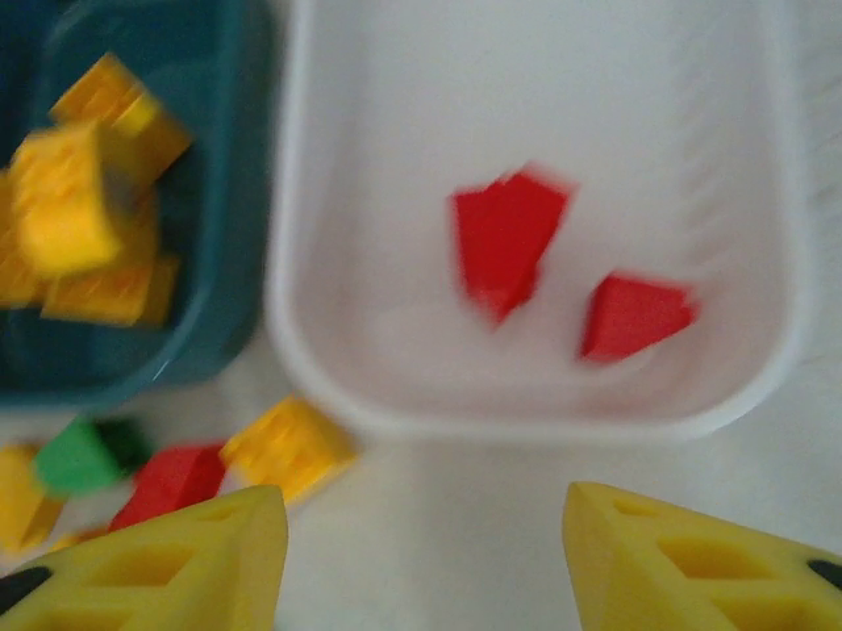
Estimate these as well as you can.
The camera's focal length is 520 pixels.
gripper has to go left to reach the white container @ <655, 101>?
nope
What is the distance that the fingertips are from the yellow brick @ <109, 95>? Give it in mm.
approx. 231mm
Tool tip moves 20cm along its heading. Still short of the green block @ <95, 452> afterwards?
nope
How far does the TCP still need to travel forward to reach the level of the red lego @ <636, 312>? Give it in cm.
approx. 9.8cm
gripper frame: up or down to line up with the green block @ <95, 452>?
down
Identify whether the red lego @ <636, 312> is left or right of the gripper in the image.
right
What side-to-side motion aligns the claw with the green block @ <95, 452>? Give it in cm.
13.2cm to the left
